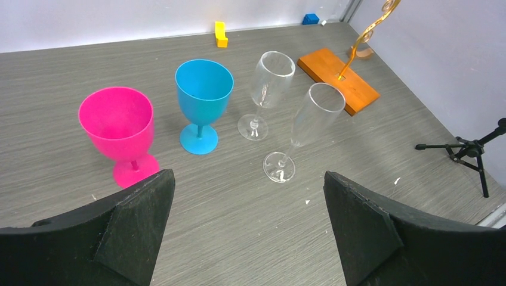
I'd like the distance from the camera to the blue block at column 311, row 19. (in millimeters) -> Maybe 835 millimeters.
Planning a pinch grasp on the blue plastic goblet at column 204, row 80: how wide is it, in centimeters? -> It measures about 7.1 centimeters.
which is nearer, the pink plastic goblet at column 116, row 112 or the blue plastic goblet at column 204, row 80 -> The pink plastic goblet, by the look of it.
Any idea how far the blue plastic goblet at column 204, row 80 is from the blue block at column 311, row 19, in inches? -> ~22.9 inches
